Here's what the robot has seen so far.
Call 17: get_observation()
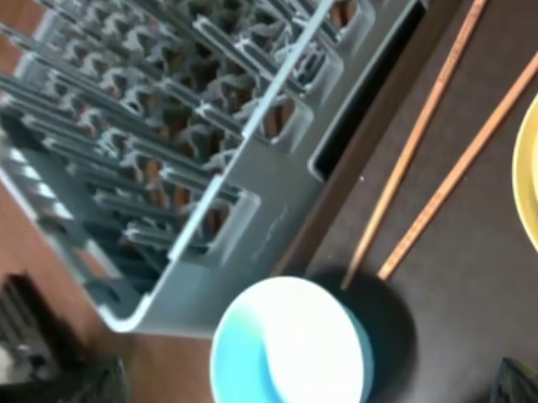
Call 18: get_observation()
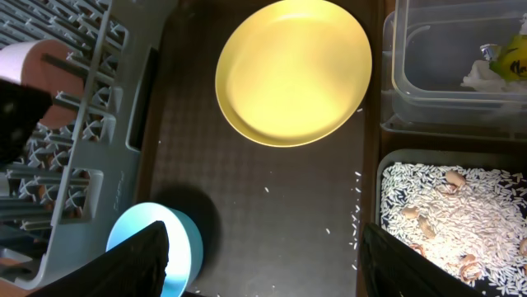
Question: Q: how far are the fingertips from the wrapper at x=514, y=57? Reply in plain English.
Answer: About 0.262 m.

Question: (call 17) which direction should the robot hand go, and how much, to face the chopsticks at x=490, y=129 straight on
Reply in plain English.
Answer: Shift 0.123 m to the right and 0.001 m up.

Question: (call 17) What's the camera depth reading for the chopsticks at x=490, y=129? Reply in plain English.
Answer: Roughly 0.312 m.

